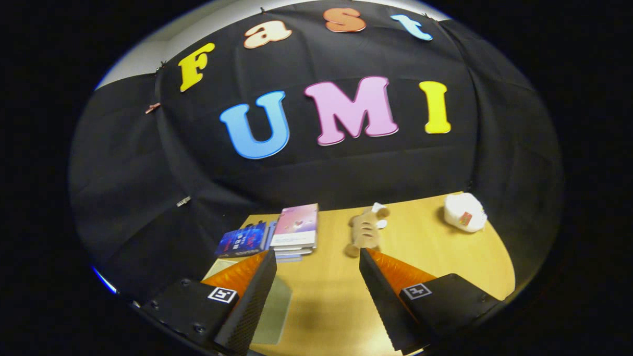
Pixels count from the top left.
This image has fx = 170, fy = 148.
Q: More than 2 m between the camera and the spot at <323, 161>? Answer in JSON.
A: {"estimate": false}
